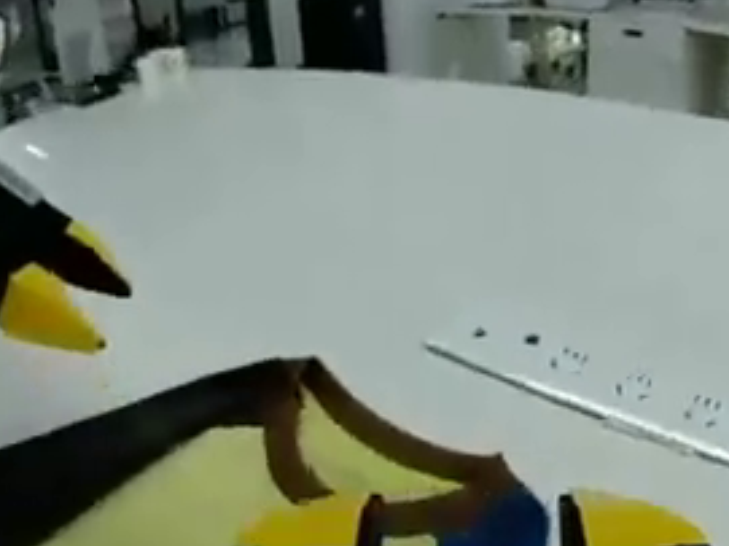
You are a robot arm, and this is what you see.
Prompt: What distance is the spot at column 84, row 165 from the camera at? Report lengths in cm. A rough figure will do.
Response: 86 cm

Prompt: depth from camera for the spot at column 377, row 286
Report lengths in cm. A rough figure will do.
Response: 42 cm

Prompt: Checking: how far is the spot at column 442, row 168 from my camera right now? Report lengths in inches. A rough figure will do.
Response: 24 in

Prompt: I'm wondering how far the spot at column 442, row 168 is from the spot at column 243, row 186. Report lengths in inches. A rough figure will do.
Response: 9 in

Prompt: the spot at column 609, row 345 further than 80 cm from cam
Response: no

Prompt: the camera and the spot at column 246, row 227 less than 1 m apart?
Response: yes

